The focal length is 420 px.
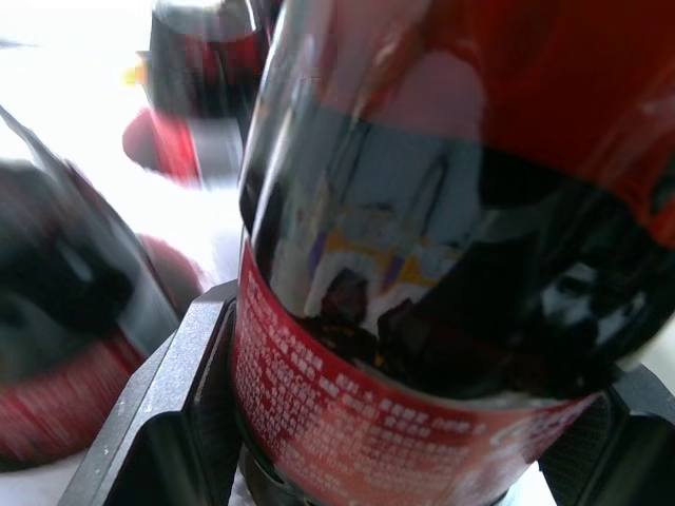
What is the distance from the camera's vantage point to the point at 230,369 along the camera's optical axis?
0.070 metres

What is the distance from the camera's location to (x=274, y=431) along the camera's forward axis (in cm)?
6.1

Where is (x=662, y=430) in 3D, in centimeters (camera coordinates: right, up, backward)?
(4.5, -2.5, -5.7)

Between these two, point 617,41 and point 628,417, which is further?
point 628,417

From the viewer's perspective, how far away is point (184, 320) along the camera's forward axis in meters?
0.073

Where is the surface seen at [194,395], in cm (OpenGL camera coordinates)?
(-2.1, -2.1, -6.1)

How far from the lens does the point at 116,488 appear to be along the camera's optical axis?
5.3 centimetres

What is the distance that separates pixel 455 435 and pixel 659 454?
1.24 inches

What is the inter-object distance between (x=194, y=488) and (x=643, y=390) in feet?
0.231

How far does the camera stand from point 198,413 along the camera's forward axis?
0.060 metres

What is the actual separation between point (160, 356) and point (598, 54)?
0.230 ft

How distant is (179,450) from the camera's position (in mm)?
61

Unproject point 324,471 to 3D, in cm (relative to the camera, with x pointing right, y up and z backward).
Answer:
(-0.2, -3.1, -5.8)

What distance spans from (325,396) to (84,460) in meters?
0.034

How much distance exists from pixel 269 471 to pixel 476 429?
34 millimetres

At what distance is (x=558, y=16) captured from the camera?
1.45 inches

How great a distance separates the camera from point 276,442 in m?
0.062

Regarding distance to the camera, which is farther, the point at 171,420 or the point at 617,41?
the point at 171,420

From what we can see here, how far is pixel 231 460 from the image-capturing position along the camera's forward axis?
7.2 centimetres
